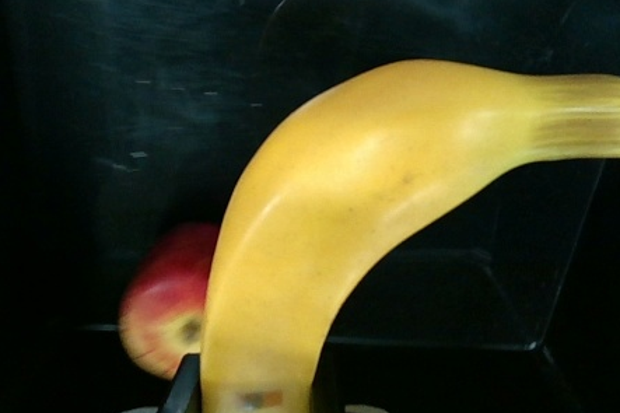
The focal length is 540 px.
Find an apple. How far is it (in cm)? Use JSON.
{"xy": [165, 307], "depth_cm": 25.5}
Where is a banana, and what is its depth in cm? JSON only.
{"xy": [318, 256], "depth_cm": 12.6}
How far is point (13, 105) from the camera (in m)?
0.264
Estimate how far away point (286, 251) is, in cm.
12.6
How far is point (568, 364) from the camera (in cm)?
31.2
